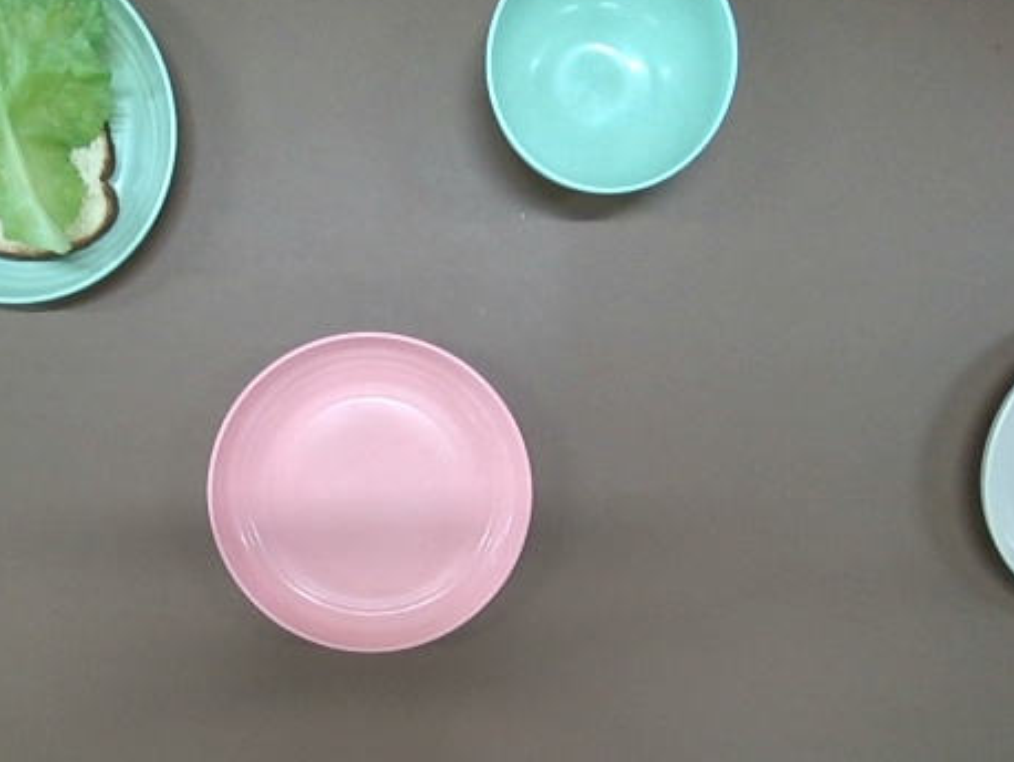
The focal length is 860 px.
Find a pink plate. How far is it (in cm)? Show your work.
Location: (370, 492)
Endpoints: (207, 492), (532, 492)
Size in pixels = 532 - 207 = 325 px
Real size ≈ 19.8 cm
Distance = focal length · real size / size in pixels = 860 · 19.8 / 325 = 52.4 cm
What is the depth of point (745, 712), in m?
0.570
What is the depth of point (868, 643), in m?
0.562
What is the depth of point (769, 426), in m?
0.538
